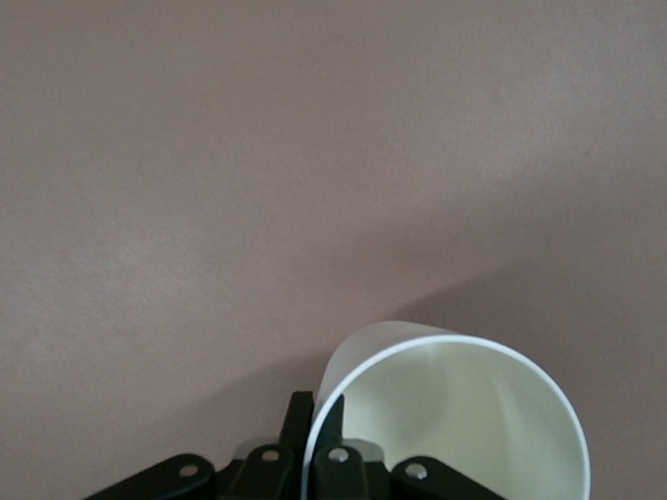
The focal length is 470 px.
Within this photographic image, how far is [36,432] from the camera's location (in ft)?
0.861

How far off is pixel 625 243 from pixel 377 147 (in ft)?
0.541

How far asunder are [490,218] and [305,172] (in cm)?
11.4

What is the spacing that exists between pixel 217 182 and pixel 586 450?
0.721 ft

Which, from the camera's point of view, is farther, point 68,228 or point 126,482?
point 68,228

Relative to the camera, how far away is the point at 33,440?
262 mm

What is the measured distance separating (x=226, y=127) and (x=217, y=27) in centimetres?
5.9

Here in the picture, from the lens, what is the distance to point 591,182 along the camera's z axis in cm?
28.4

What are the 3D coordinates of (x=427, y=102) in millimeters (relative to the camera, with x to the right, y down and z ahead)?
(56, -88, 280)

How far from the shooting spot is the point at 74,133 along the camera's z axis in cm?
26.8

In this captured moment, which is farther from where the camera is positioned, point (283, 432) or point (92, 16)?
point (92, 16)

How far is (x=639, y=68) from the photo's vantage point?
11.32 inches

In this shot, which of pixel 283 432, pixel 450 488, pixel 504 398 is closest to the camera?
pixel 450 488

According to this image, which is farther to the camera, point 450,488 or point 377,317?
point 377,317

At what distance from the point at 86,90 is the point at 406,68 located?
18.4cm

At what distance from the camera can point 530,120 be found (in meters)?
0.283

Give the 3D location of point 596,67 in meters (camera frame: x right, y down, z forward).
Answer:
(0.162, -0.113, 0.286)

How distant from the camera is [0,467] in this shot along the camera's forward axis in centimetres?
26.1

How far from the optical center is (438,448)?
0.207 m

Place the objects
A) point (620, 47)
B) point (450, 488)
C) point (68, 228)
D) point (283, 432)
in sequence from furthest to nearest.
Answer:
1. point (620, 47)
2. point (68, 228)
3. point (283, 432)
4. point (450, 488)

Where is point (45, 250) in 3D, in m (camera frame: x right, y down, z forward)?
(-0.162, 0.000, 0.266)

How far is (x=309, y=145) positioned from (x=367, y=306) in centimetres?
10.0

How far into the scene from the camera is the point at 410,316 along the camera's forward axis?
27.5cm
